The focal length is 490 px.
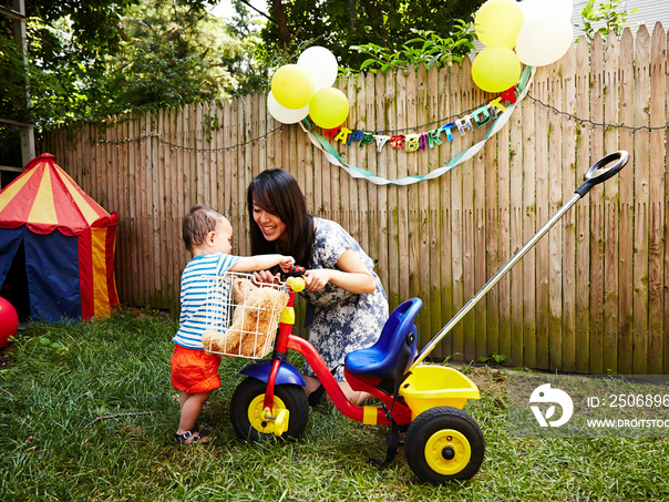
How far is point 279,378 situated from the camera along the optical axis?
2.19 meters

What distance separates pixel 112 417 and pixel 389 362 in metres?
1.55

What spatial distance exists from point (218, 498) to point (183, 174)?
11.9 ft

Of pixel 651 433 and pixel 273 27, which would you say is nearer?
pixel 651 433

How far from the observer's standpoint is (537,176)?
339cm

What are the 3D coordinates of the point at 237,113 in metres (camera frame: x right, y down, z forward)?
(-0.89, -1.27, 4.50)

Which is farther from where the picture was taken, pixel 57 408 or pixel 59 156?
pixel 59 156

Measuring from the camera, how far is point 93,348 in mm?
3671

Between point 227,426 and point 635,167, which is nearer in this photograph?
point 227,426

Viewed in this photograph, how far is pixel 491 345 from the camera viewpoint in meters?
3.60

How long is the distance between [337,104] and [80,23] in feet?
22.9

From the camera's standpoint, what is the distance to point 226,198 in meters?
4.64

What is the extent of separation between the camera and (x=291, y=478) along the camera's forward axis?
6.63 feet

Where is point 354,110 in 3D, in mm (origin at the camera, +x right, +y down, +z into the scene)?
(165, -1131, 3927)

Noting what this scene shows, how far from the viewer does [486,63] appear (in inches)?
127

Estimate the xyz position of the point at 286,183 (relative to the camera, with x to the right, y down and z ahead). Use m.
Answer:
(-0.24, -0.34, 2.46)

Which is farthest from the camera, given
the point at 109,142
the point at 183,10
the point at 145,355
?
the point at 183,10

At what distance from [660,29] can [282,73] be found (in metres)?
2.45

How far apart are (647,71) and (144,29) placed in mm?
9984

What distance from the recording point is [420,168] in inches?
147

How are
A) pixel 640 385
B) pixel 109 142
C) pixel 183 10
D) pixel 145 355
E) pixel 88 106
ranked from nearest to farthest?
pixel 640 385, pixel 145 355, pixel 109 142, pixel 88 106, pixel 183 10

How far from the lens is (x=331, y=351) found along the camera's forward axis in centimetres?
277

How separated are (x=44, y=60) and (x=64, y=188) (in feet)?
15.3
